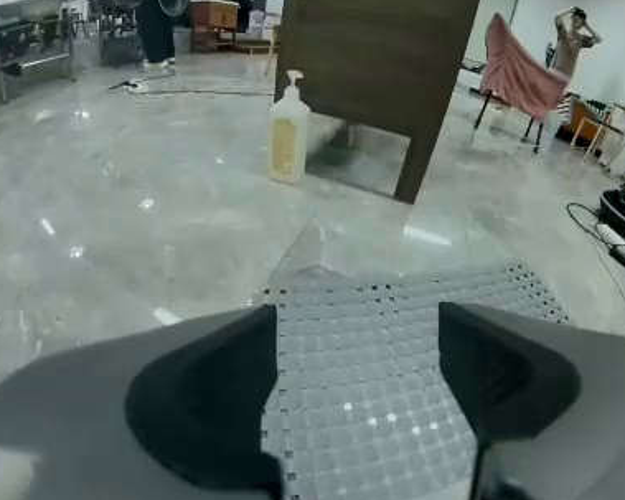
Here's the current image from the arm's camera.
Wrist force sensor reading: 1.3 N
1. distance camera the spot at column 383, row 32
Answer in a sentence.
By my estimate, the spot at column 383, row 32 is 40.0 cm from the camera.
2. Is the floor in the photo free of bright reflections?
No, several bright reflections of light are visible on the glossy floor.
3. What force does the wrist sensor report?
The reported force is 1.3 N.
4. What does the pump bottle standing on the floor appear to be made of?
The pump bottle appears to be made of plastic.
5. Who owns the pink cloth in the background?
The photo does not show who owns the pink cloth, so this cannot be determined.
6. Tell me if the mat at column 373, row 395 is nearer to the camera than 15 cm. Write 1 for yes and 0 for no.
0
